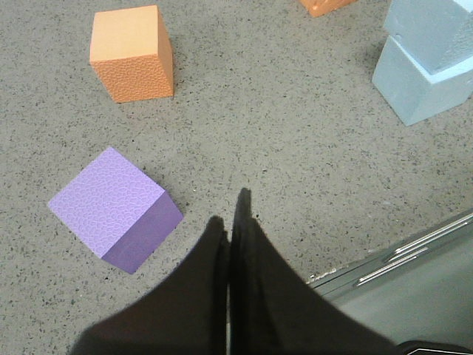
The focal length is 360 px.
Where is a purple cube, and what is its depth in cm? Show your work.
Position in the image: (114, 207)
Edge pixels: (80, 172), (155, 248)
Apparent size = √((155 − 80)² + (248 − 172)²) = 107 px
Real size ≈ 8.1 cm
Depth = focal length × real size ÷ apparent size = 360 × 8.1 ÷ 107 = 27.3 cm
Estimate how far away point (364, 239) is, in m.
0.283
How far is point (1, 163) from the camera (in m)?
0.342
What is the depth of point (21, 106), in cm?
37.2
